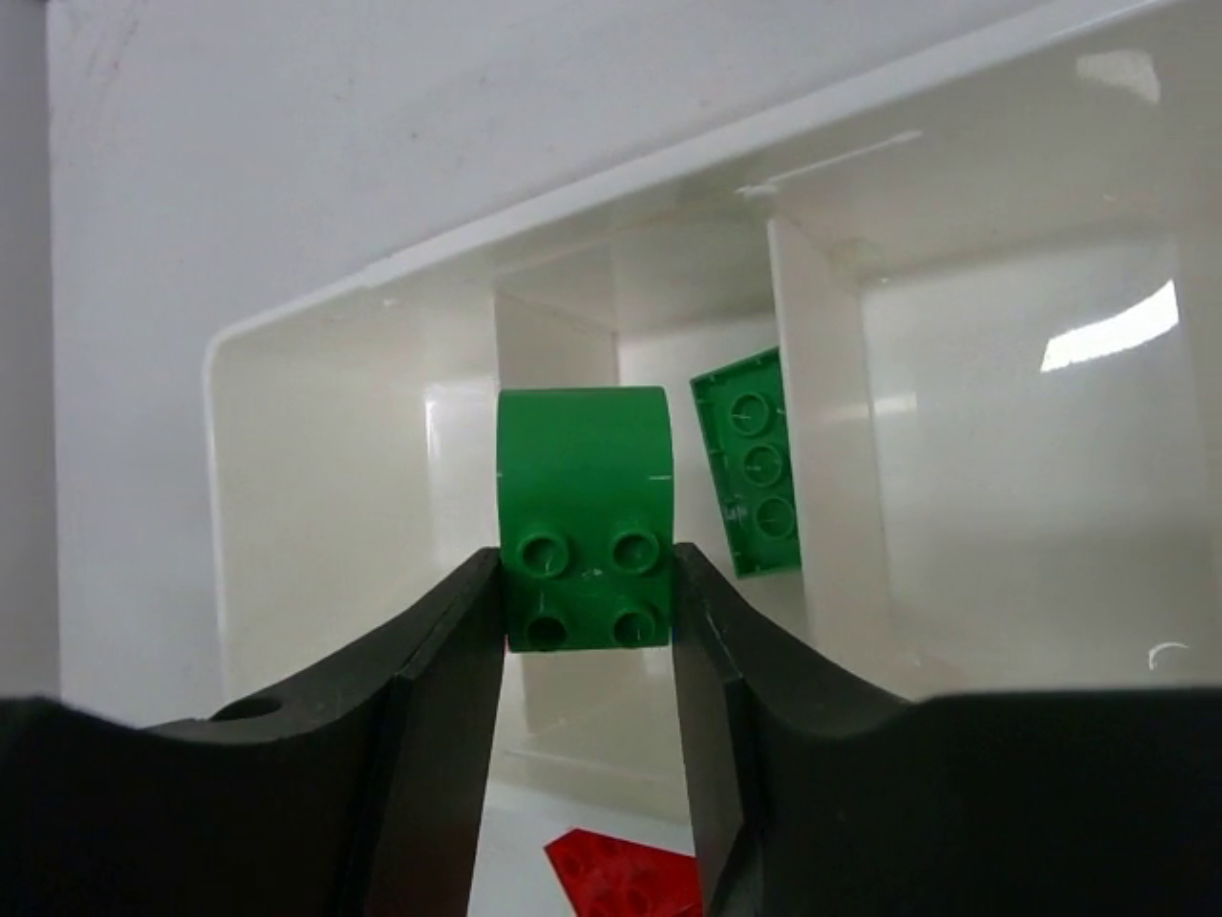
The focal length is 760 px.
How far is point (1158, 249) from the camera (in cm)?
18.0
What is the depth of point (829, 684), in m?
0.079
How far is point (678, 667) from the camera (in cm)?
12.6
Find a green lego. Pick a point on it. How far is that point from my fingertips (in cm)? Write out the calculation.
Where the fingertips would meet: at (588, 561), depth ≈ 14.9 cm
Green lego: at (583, 453), depth ≈ 13.3 cm
Forward = object depth − fingertip depth = 13.3 − 14.9 = -1.6 cm
Right of the fingertips ≈ 0.0 cm
Down from the fingertips ≈ -2.1 cm
Total distance = √(forward² + right² + down²) = √((-1.6)² + 0.0² + (-2.1)²) = 2.6 cm
